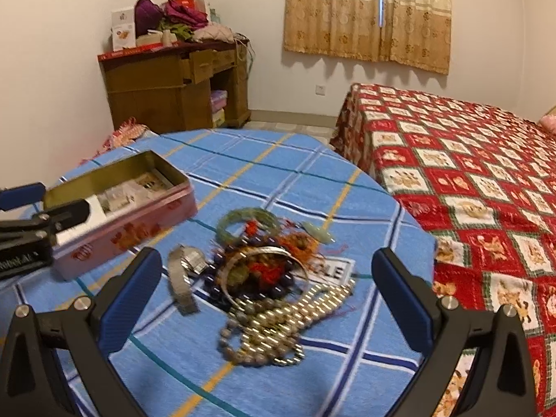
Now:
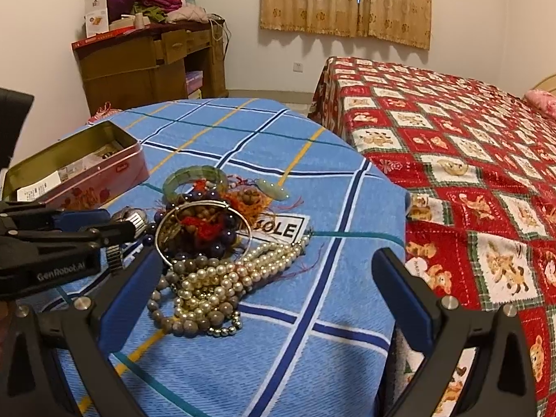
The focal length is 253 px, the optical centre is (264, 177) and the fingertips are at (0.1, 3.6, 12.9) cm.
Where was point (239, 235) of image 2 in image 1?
[295, 277]
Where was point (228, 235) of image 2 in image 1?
[287, 278]
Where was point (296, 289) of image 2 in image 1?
[347, 324]
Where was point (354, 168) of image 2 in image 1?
[390, 215]
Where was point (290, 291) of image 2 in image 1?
[342, 326]
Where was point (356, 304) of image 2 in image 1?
[395, 336]
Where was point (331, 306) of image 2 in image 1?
[375, 338]
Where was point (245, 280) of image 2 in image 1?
[307, 319]
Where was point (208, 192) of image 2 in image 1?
[267, 238]
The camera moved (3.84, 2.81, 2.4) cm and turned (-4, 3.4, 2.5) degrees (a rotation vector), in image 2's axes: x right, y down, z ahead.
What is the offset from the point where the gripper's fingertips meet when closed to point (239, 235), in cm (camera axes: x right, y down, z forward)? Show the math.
Same point in image 1: (295, 277)
Lens distortion: small
With the camera's turn undone = (295, 277) rotated by (4, -3.4, -2.5) degrees = (283, 256)
Shift in x = 283 − 239 = 44 px
Pixels from centre = 283 − 264 = 19 px
Depth = (focal length × move right − pixels from centre × move ahead) / shift = (253 × 3.84 − 19 × 2.4) / 44 = (971.52 − 45.6) / 44 = 925.92 / 44 = 21.0 cm
Right of the camera ≈ -2.1 cm
Down from the camera ≈ 5.0 cm
Offset = (right, down, depth) − fingertips = (-2.1, 5.0, 21.0) − (0.1, 3.6, 12.9) = (-2.2, 1.4, 8.1) cm
Between the fingers? no
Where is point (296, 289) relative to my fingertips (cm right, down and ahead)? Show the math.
Same point in image 1: (347, 324)
Lens distortion: too large to triangulate
Depth ≈ 15.1 cm
Right of the camera ≈ 2.1 cm
Down from the camera ≈ 7.2 cm
Offset = (right, down, depth) − fingertips = (2.1, 7.2, 15.1) − (0.1, 3.6, 12.9) = (2.0, 3.6, 2.2) cm
Between the fingers? no
